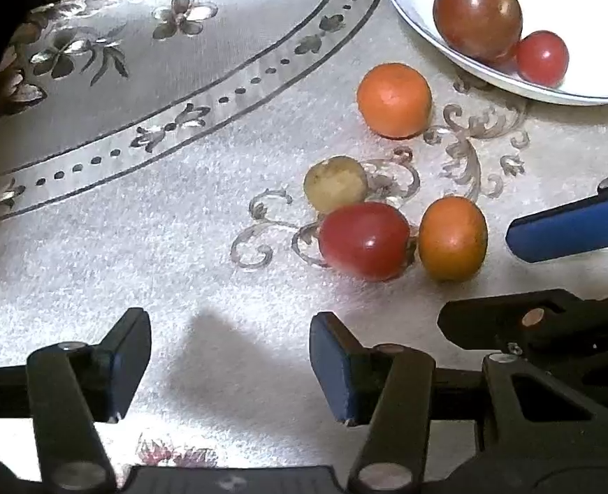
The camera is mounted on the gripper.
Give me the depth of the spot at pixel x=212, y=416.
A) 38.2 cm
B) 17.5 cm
B
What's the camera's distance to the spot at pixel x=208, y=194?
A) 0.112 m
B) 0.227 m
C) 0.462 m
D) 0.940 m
B
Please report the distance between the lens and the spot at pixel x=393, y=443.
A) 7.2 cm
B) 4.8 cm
A
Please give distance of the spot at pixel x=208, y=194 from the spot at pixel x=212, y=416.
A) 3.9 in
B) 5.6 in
A
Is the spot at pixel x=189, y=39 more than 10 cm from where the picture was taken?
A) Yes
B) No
A
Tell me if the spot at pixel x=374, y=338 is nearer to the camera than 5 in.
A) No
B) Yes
A
